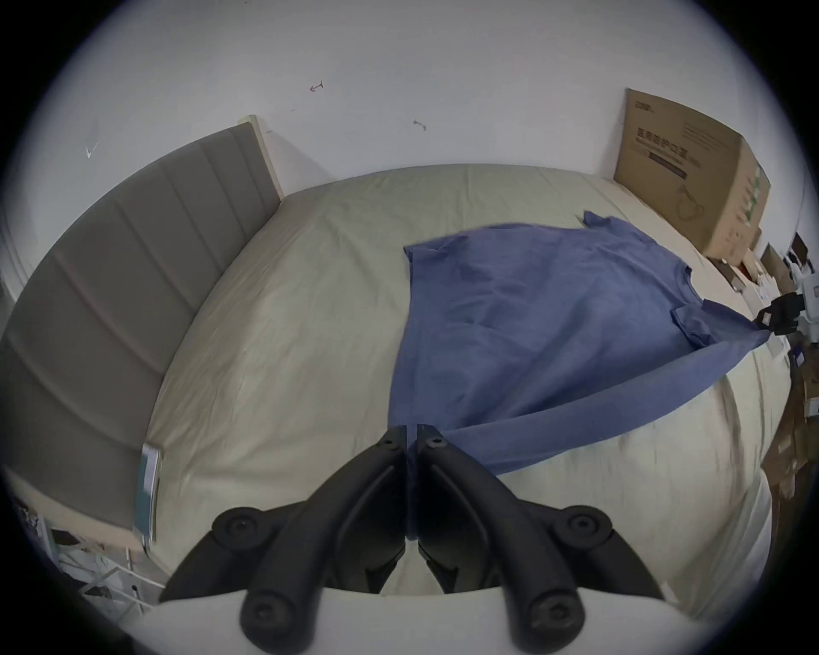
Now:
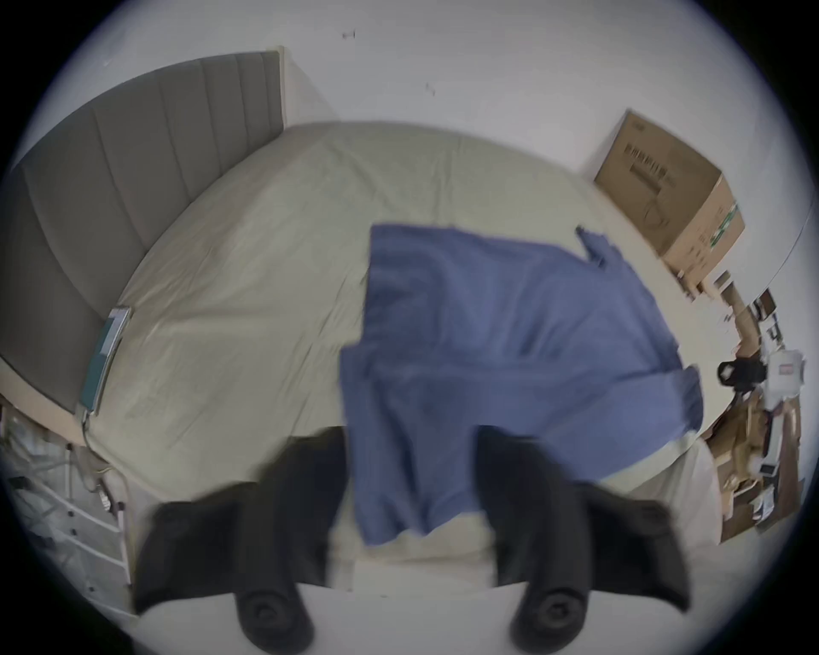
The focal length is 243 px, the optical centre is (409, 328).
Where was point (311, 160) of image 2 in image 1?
[305, 248]
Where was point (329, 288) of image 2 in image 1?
[336, 452]
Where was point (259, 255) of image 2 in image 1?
[262, 403]
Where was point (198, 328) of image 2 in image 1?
[222, 488]
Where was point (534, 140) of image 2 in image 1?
[542, 150]
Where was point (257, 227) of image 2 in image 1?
[256, 360]
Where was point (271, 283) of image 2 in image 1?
[278, 444]
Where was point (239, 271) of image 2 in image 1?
[246, 424]
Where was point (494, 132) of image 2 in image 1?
[499, 153]
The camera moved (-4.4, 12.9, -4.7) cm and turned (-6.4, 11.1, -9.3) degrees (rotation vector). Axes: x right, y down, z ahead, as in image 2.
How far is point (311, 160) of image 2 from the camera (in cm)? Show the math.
Same point in image 1: (305, 248)
Lens distortion: too large to triangulate
Depth ≈ 44.9 cm
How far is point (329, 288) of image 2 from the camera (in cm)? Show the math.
Same point in image 1: (336, 452)
Lens distortion: too large to triangulate
Depth ≈ 25.8 cm
